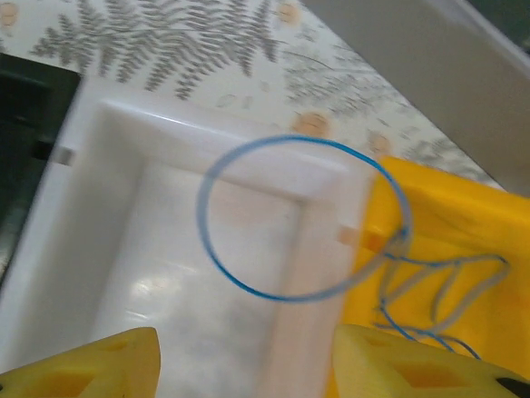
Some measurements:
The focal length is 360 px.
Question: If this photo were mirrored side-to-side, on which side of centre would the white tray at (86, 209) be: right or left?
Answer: Right

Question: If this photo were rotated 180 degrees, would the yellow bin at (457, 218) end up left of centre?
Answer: Yes

